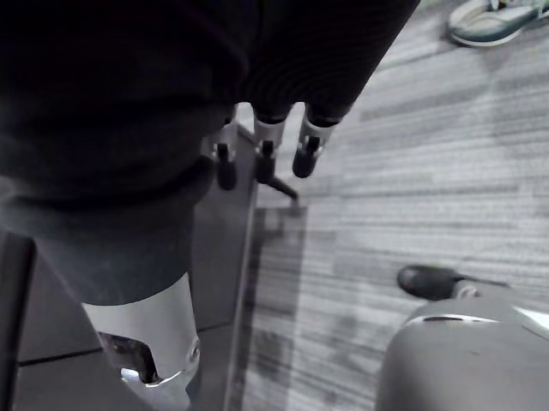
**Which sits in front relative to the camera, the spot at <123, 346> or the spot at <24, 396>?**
spot at <123, 346>

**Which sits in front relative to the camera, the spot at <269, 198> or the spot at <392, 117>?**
spot at <392, 117>

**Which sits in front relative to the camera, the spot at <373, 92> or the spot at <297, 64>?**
spot at <297, 64>

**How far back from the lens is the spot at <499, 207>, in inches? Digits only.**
19.1

